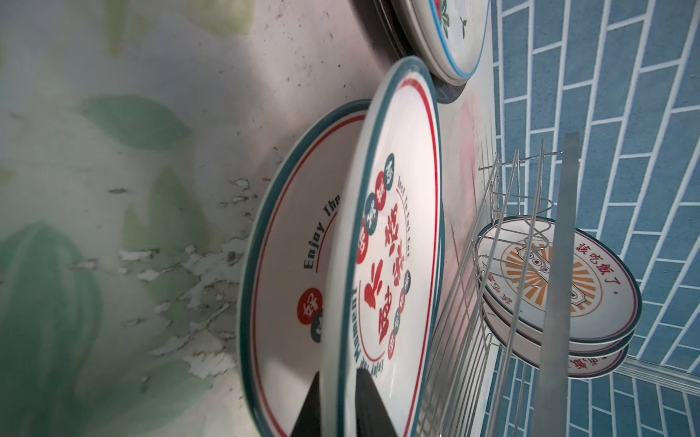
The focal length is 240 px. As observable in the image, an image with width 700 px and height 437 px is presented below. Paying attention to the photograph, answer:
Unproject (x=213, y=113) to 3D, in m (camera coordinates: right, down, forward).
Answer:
(-0.049, -0.045, 0.093)

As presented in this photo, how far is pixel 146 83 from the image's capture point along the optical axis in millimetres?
78

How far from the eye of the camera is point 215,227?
0.10 metres

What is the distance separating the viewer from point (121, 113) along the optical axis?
0.07m

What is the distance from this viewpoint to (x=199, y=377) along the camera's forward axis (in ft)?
0.32

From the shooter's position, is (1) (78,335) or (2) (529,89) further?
(2) (529,89)

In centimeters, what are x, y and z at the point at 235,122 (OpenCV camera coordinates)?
(-4.3, -4.4, 10.0)

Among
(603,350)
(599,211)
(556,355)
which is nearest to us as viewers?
(556,355)

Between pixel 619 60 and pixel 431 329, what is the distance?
1.565 feet

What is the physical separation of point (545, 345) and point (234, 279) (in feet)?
0.67

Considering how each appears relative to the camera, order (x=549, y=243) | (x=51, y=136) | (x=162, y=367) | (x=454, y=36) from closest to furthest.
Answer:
1. (x=51, y=136)
2. (x=162, y=367)
3. (x=454, y=36)
4. (x=549, y=243)

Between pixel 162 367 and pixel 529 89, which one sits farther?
pixel 529 89

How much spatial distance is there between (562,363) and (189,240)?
22.1 cm

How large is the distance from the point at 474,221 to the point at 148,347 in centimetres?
43.4

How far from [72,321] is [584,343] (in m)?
0.41

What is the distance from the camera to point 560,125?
43.7 centimetres

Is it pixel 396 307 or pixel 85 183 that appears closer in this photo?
pixel 85 183

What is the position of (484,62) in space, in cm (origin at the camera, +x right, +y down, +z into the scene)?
(22.1, -25.3, 37.5)

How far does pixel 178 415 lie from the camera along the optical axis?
9.2 centimetres

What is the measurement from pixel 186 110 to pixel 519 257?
409 millimetres

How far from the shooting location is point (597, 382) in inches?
26.40

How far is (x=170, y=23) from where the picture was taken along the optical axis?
0.08m

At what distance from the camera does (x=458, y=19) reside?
200 mm
